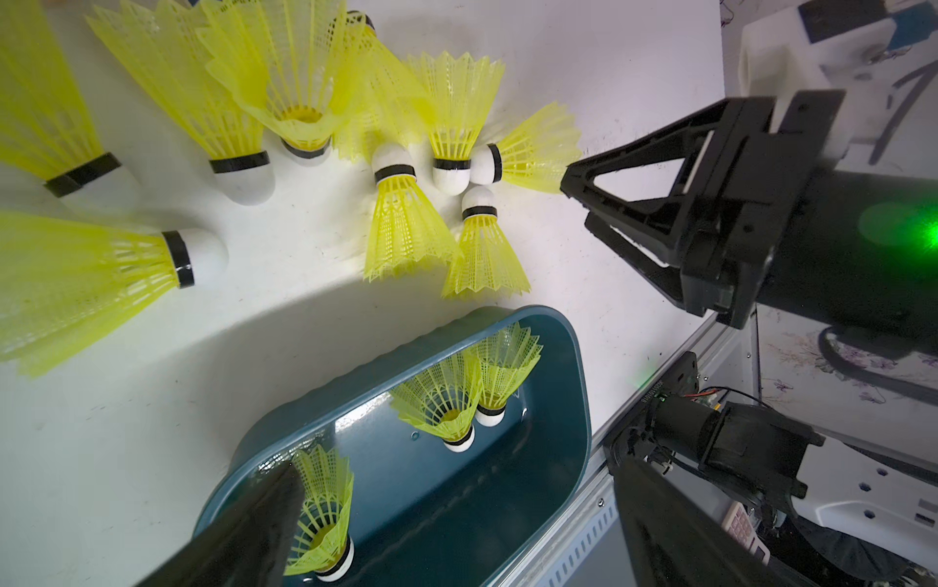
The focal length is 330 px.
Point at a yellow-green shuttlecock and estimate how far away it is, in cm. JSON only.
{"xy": [529, 160], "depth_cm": 24.6}
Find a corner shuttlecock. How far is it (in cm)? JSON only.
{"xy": [486, 267], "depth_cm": 21.8}
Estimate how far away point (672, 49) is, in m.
0.370
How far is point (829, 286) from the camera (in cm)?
12.7
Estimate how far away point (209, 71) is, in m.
0.129
